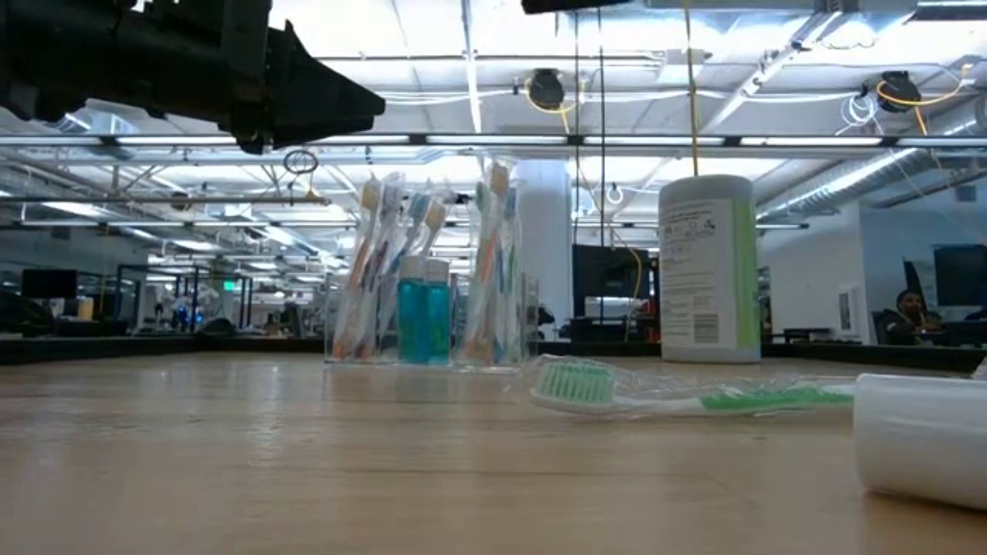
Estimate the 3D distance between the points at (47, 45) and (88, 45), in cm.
1.9
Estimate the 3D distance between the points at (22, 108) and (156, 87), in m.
0.073
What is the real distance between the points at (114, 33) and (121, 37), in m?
0.006
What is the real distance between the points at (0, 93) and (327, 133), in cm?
17.9
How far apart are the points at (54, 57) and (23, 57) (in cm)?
1.5
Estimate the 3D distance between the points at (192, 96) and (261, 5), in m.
0.090
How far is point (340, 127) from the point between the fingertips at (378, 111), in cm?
3.4
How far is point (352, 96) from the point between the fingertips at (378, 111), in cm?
3.7
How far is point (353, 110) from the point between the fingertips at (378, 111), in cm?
3.7
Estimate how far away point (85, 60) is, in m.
0.285
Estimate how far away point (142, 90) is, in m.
0.296
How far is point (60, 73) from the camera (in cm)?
28.7
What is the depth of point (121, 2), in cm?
32.6
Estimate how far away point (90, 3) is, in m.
0.288
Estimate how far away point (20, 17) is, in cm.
27.1
